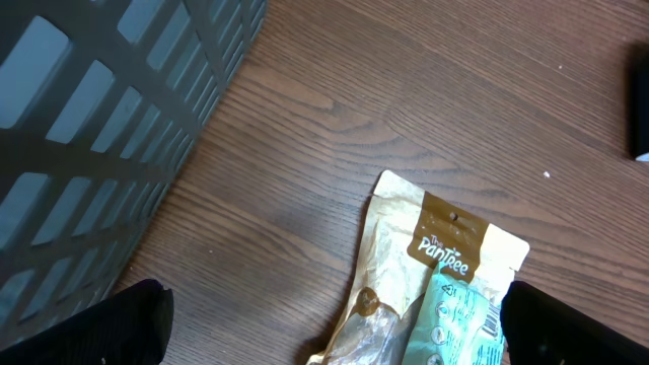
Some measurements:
the teal packet at column 456, row 336 forward separation from fingertips along the gripper's axis	10.2 centimeters
the teal packet at column 456, row 336 lateral position vs fingertips	right 10.0 centimeters
